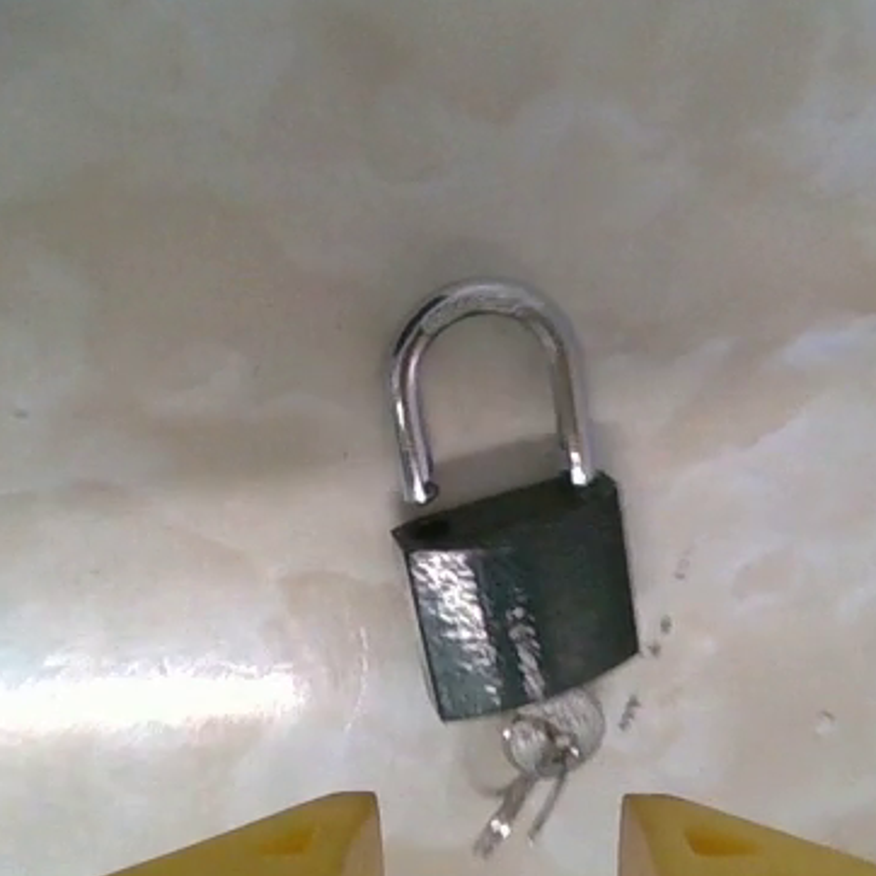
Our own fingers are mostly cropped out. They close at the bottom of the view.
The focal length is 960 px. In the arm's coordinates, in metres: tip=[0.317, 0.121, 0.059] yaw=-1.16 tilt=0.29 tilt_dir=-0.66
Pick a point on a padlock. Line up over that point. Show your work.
Padlock: pixel (521, 598)
Spot straight below the gripper: (421, 647)
Gap right in the image ≈ 0.014 m
Gap up in the image ≈ 0.007 m
Image right, in the arm's axes = (cos(yaw), sin(yaw)) = (cos(-1.16), sin(-1.16)) = (0.399, -0.917)
Image up, in the arm's axes = (-sin(yaw), cos(yaw)) = (0.917, 0.399)
Move = gap right * image right + gap up * image up = 0.014 * (0.399, -0.917) + 0.007 * (0.917, 0.399) = (0.012, -0.010) m
Target = tip + move = (0.317, 0.121) + (0.012, -0.010) = (0.329, 0.111) m
Length of the move = sqrt(0.012^2 + (-0.010)^2) = 0.016 m
Lined up before moving (within 0.02 m)? 0.016 < 0.02, so yes
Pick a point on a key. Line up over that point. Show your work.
Key: pixel (545, 758)
Spot straight below the gripper: (421, 647)
Gap right in the image ≈ 0.022 m
Gap up in the image ≈ -0.028 m
Image right, in the arm's axes = (cos(yaw), sin(yaw)) = (cos(-1.16), sin(-1.16)) = (0.399, -0.917)
Image up, in the arm's axes = (-sin(yaw), cos(yaw)) = (0.917, 0.399)
Move = gap right * image right + gap up * image up = 0.022 * (0.399, -0.917) + (-0.028) * (0.917, 0.399) = (-0.017, -0.031) m
Target = tip + move = (0.317, 0.121) + (-0.017, -0.031) = (0.300, 0.090) m
Length of the move = sqrt((-0.017)^2 + (-0.031)^2) = 0.035 m
Lined up before moving (within 0.02 m)? 0.035 >= 0.02, so no
